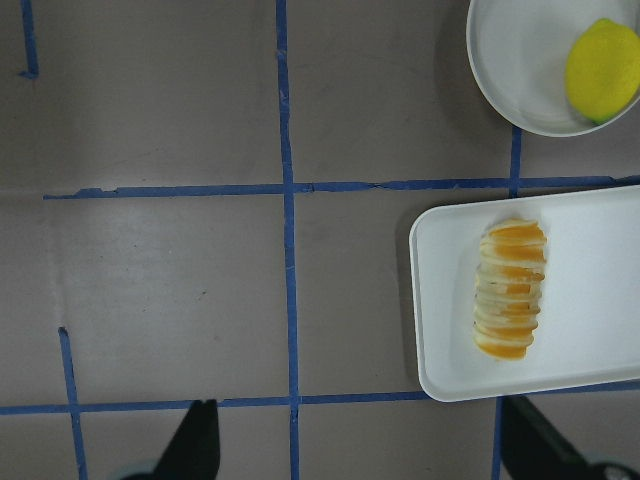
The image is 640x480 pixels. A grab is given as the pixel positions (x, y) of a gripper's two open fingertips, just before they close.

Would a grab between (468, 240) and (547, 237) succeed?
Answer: No

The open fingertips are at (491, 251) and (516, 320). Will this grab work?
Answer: No

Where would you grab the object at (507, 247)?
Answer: [[465, 286], [542, 286]]

